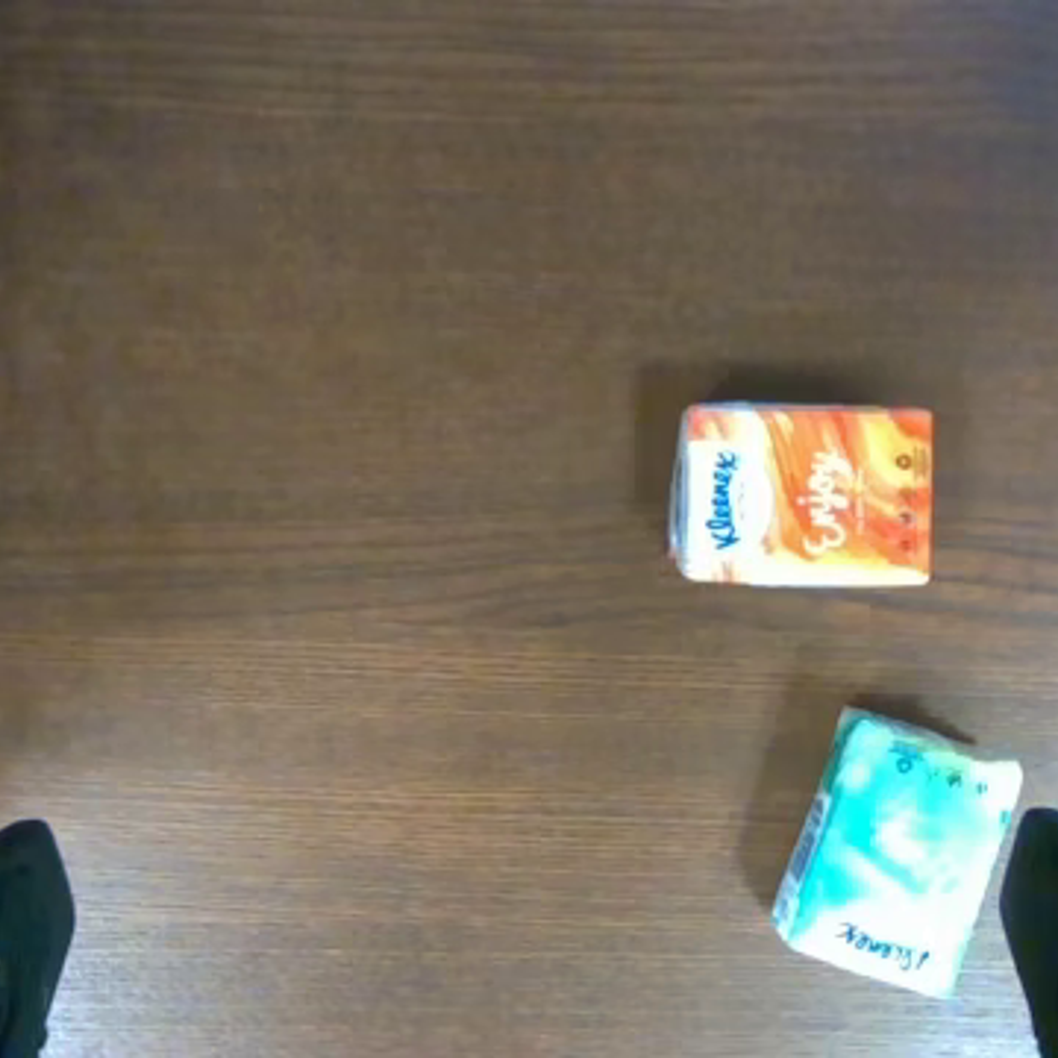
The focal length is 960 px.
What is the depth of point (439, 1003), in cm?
31.5
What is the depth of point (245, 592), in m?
0.32
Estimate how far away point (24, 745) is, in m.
0.32
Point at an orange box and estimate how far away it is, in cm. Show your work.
Location: (806, 480)
Opposite edges: (674, 495), (930, 495)
Span in pixels = 930 - 674 = 256 px
Actual span ≈ 7.7 cm
Depth = focal length * actual span / span in pixels = 960 * 7.7 / 256 = 28.9 cm
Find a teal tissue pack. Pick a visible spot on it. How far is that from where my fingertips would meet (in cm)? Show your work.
Where the fingertips would meet: pixel (532, 868), depth ≈ 9.5 cm
Teal tissue pack: pixel (915, 803), depth ≈ 28.5 cm
Ahead = object depth - fingertip depth = 28.5 - 9.5 = 19.0 cm
Right of the fingertips ≈ 11.3 cm
Down from the fingertips ≈ 4.8 cm
Total distance = sqrt(ahead^2 + right^2 + down^2) = sqrt(19.0^2 + 11.3^2 + 4.8^2) = 22.6 cm
